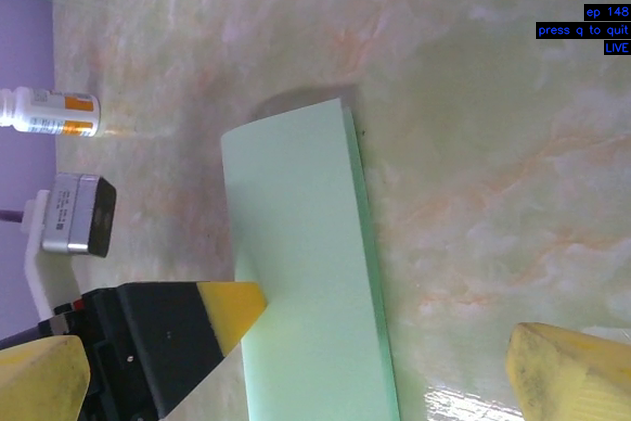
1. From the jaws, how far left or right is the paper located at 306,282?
Right by 0.008 metres
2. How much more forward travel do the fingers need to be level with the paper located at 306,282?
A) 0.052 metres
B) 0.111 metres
B
